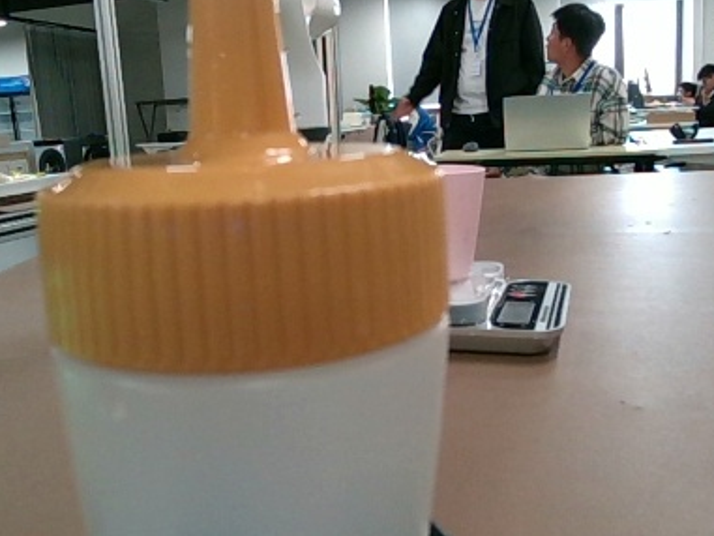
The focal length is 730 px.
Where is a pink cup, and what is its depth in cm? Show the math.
Location: (461, 182)
Endpoints: (461, 165), (461, 278)
Apparent size = 278 - 165 = 113 px
Physical size ≈ 8.5 cm
Distance = focal length × physical size / apparent size = 730 × 8.5 / 113 = 54.9 cm
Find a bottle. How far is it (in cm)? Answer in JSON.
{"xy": [246, 295], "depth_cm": 7.9}
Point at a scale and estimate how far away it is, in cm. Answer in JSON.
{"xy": [499, 313], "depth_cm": 51.5}
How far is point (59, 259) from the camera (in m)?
0.086
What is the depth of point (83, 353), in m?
0.086
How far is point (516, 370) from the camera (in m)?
0.461
